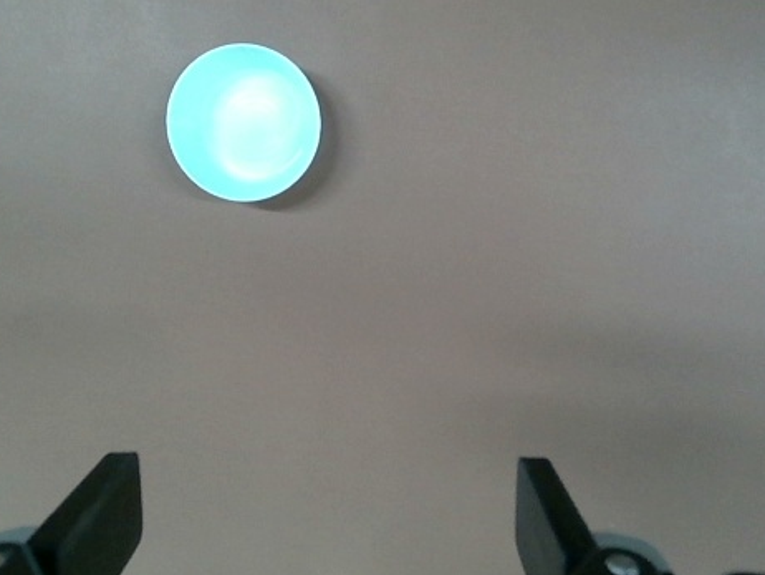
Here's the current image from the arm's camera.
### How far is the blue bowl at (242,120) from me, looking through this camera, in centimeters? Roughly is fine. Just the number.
53

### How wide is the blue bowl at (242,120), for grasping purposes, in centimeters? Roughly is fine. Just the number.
12

